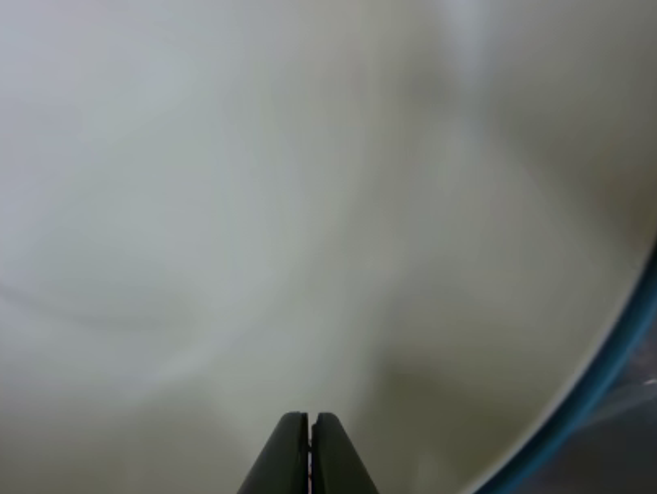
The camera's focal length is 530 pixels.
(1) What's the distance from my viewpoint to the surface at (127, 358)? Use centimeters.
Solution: 15.1
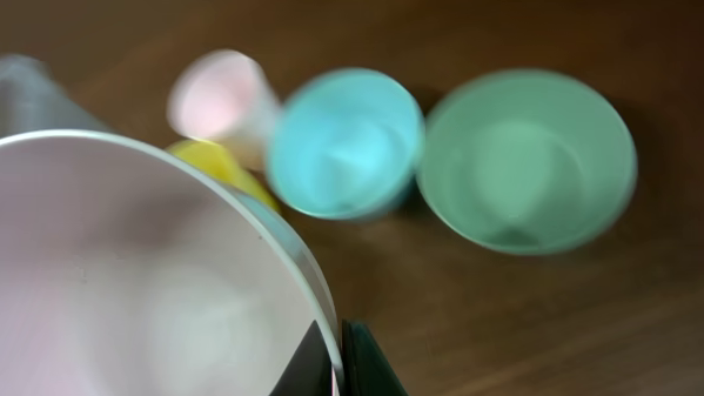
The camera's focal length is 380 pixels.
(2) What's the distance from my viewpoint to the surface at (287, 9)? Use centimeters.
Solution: 42.1
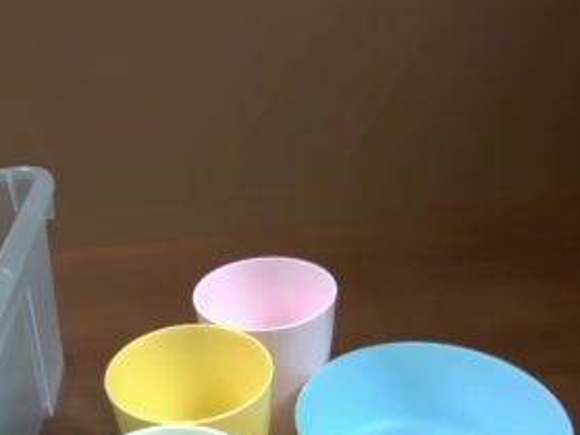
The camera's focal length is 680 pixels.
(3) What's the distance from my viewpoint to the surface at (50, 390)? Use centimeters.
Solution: 39.8
